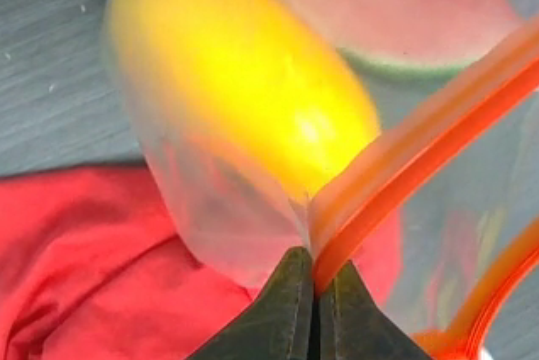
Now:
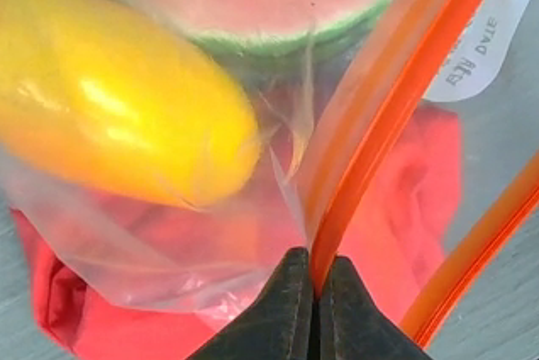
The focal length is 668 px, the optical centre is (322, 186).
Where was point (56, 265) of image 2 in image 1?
[16, 327]
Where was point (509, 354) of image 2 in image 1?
out of view
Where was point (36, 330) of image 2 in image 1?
out of view
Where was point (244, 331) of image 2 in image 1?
on the gripper
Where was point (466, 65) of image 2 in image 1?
hidden
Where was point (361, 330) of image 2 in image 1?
on the gripper
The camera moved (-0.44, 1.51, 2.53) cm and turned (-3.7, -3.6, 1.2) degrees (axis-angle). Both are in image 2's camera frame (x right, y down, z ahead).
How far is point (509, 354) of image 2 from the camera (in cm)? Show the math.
Match in image 1: out of view, so can't triangulate
Depth ≈ 47.8 cm
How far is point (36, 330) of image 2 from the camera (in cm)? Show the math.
Match in image 1: out of view, so can't triangulate
Depth ≈ 35.8 cm
